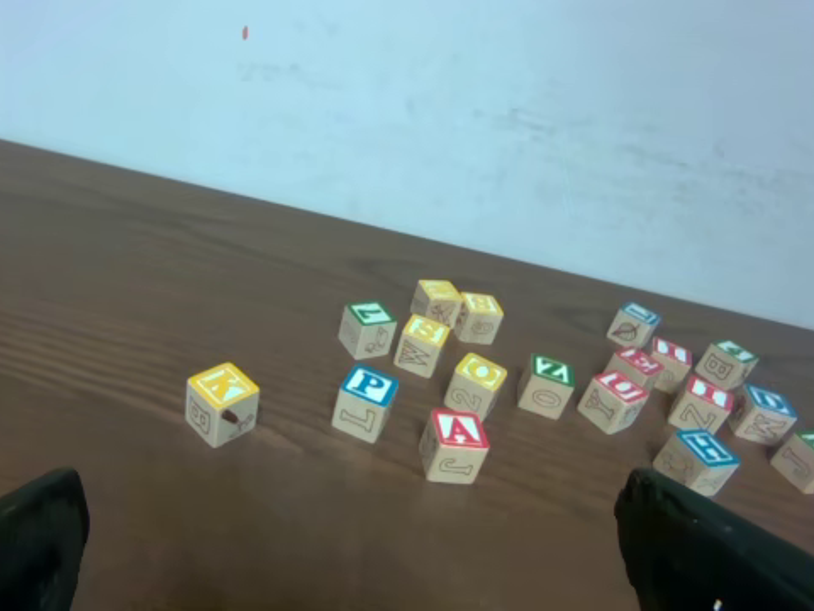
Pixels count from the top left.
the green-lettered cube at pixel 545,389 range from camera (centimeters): 37.8
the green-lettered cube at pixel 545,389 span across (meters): 0.034
